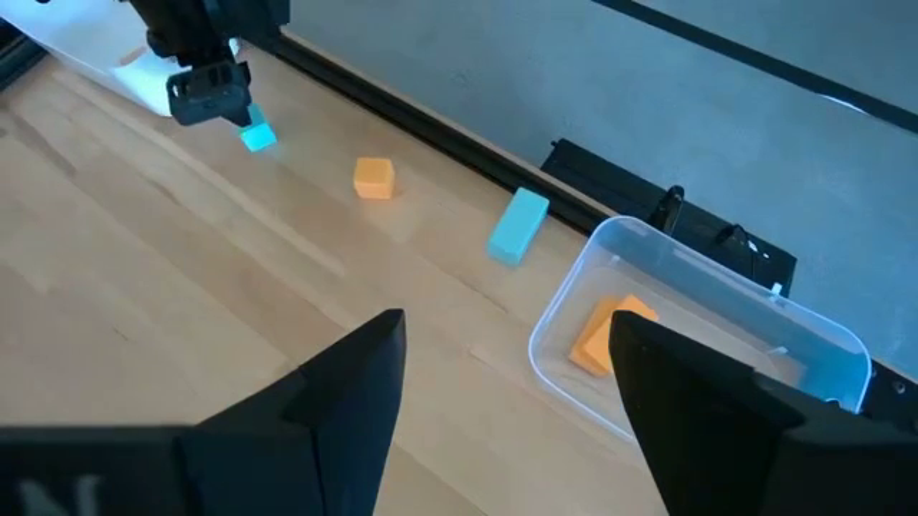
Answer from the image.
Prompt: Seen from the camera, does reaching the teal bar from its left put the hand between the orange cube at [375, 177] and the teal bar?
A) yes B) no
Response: A) yes

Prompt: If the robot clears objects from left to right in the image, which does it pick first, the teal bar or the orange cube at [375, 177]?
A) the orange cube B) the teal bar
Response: A) the orange cube

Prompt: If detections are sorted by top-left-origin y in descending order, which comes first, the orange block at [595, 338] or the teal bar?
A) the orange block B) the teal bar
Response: A) the orange block

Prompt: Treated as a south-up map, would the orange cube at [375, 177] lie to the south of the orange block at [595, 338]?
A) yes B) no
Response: A) yes

